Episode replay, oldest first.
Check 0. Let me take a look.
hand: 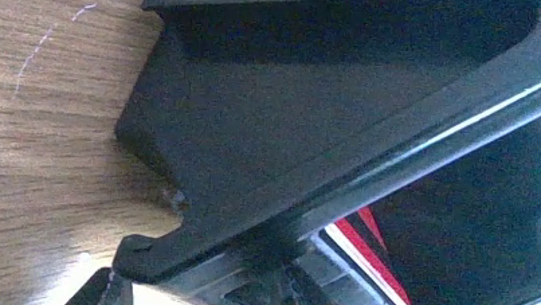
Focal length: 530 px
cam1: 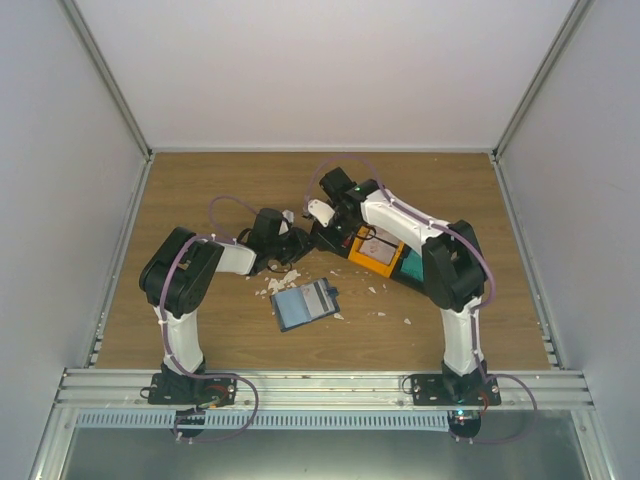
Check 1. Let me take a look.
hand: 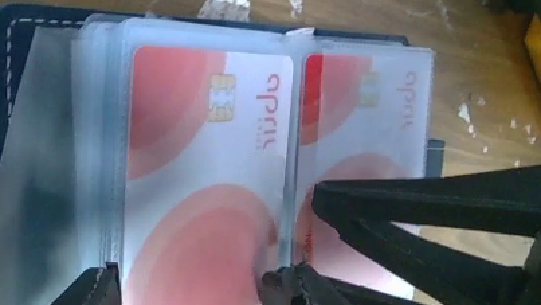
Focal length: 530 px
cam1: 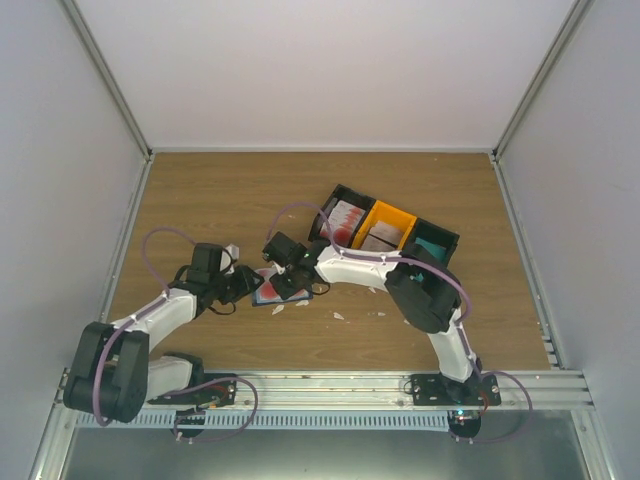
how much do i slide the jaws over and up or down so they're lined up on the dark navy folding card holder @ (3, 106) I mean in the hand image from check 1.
0.04 metres left and 0.03 metres up should do it.
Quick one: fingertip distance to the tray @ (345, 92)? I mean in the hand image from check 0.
The gap is 0.05 metres.
